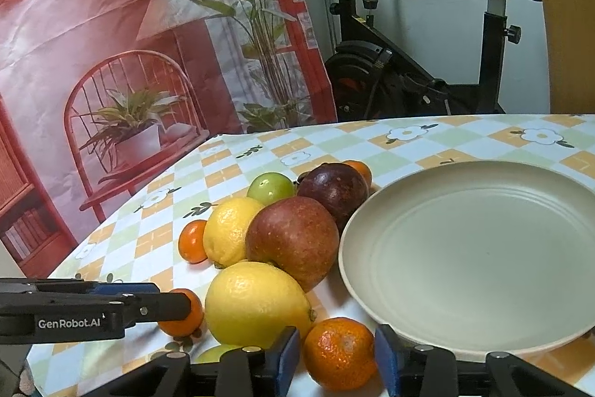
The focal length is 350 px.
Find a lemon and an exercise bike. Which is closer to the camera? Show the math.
Lemon: at (225, 231), depth ≈ 25.5 cm
Exercise bike: at (377, 80), depth ≈ 112.6 cm
Comparison: 25.5 < 112.6
Closer: lemon
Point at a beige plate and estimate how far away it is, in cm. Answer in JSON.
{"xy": [476, 258], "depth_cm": 22.3}
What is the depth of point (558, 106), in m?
0.497
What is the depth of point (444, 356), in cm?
9.1
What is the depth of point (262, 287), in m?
0.185
